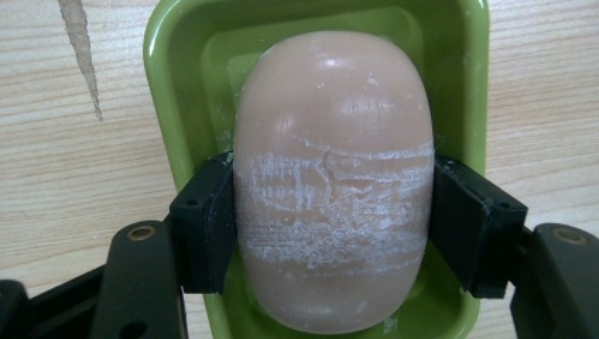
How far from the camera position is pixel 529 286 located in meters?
0.062

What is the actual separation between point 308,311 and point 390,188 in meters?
0.038

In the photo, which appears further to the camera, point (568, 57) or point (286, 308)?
point (568, 57)

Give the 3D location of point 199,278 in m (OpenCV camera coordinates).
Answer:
(-0.023, 0.025, 0.070)

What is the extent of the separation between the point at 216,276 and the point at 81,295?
0.027m

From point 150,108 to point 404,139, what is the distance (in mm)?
98

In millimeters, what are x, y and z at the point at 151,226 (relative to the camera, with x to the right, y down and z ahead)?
(-33, 13, 69)

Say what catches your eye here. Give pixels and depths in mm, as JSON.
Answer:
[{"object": "green soap dish", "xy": [175, 85], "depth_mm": 86}]

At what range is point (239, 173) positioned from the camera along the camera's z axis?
0.251ft

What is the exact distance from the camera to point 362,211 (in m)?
0.072

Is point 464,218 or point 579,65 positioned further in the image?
point 579,65

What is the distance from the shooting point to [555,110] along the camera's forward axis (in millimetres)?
120

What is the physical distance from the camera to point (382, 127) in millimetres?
69

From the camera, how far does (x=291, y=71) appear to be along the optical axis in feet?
0.224

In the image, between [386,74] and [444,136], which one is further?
[444,136]

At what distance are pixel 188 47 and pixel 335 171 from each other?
0.196ft

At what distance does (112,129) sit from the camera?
12.2cm

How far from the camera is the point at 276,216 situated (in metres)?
0.073
